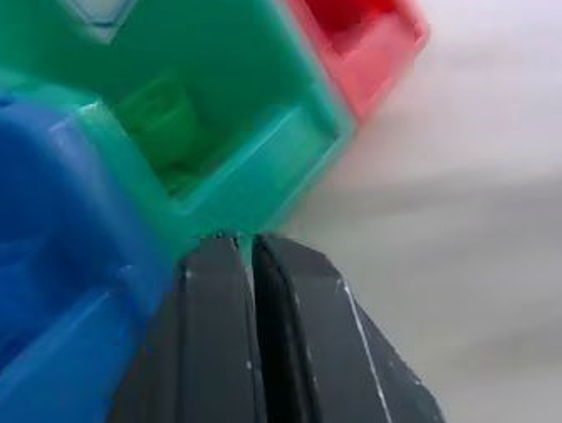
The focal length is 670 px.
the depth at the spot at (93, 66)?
28.1cm

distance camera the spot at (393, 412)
6.4cm

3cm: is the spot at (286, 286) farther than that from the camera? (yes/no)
yes

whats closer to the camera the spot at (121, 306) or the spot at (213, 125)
the spot at (121, 306)

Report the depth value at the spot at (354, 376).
6.6cm

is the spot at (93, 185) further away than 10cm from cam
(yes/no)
yes

